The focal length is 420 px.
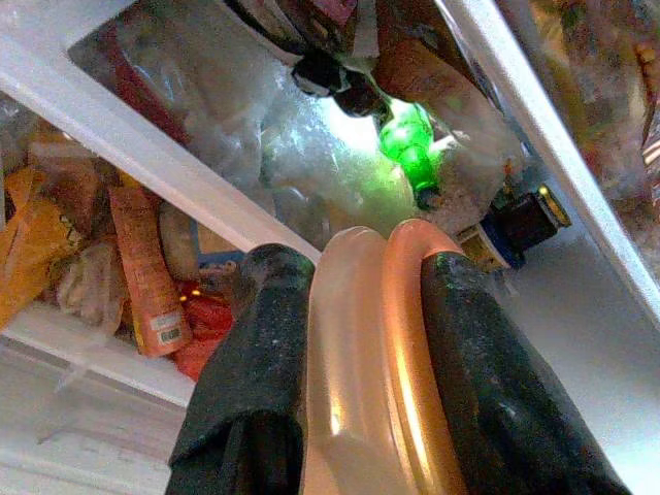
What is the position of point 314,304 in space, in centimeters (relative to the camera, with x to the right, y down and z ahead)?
(-0.4, 1.1, 8.3)

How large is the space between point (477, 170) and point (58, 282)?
0.438 m

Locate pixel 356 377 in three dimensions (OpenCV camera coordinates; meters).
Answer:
(0.004, 0.022, 0.071)

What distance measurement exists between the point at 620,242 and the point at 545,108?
0.339 ft

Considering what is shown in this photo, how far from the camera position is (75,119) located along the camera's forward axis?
0.648 feet

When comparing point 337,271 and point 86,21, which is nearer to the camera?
point 337,271

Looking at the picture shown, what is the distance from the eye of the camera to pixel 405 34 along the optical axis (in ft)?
1.300

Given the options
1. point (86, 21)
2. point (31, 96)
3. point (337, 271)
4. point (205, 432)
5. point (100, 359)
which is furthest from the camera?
point (100, 359)

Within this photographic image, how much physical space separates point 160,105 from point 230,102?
7.2cm

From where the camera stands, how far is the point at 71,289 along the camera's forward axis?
34.0cm

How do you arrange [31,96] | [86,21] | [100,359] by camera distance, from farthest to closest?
[100,359] → [86,21] → [31,96]

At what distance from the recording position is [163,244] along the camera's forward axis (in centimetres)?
36.4

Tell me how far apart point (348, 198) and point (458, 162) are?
0.139 meters

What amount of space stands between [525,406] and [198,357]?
388mm

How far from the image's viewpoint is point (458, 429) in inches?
2.43

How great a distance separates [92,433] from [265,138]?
1.359ft

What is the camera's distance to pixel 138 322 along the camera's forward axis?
1.192 feet

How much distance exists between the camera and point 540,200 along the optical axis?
525 millimetres

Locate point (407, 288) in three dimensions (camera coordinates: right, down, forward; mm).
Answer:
(14, 8, 84)

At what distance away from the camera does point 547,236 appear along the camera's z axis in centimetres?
53.5

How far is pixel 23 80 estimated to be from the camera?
18.4 cm

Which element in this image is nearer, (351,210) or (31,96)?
(31,96)
